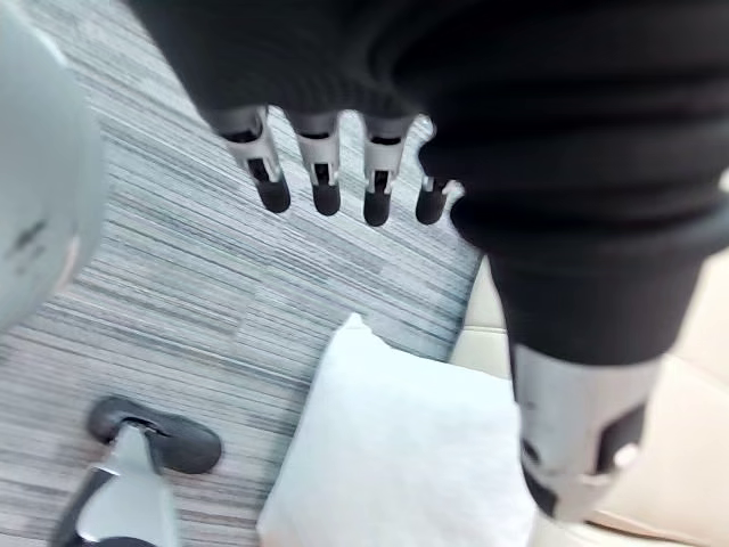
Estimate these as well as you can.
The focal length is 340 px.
What's the range from the camera to the point at (205, 204)?
[1] 5.5 centimetres
[2] 55.0 centimetres
[3] 25.6 centimetres
[4] 11.9 centimetres
[2]
Is the gap between the camera and the point at (657, 475) smaller than 20 centimetres?
[1] No
[2] Yes
[1]
The point at (497, 515) — depth?
[1] 17.2 centimetres
[2] 78.0 centimetres
[3] 36.7 centimetres
[3]
So how far away from us is the point at (402, 435) in this picture?
[1] 61.9 centimetres
[2] 42.3 centimetres
[2]
Give me the depth of the point at (199, 271).
[1] 54.4 centimetres
[2] 28.2 centimetres
[3] 104.8 centimetres
[4] 201.9 centimetres
[1]
Between the point at (452, 381) and the point at (614, 136), what's closest to the camera?
[1] the point at (614, 136)
[2] the point at (452, 381)
[1]
In three-dimensional space, how far apart are the point at (497, 515) and the point at (614, 136)?
[1] 88.1 centimetres
[2] 368.5 centimetres
[3] 43.1 centimetres
[4] 180.2 centimetres
[3]
